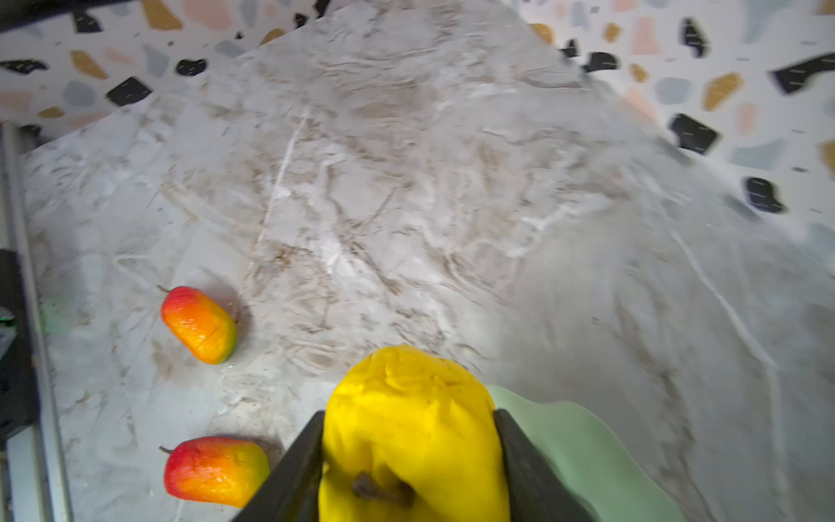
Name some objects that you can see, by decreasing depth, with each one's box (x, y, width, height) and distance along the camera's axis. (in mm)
- red yellow toy mango: [161, 286, 75, 79]; 268 mm
- red yellow toy mango: [164, 437, 106, 71]; 227 mm

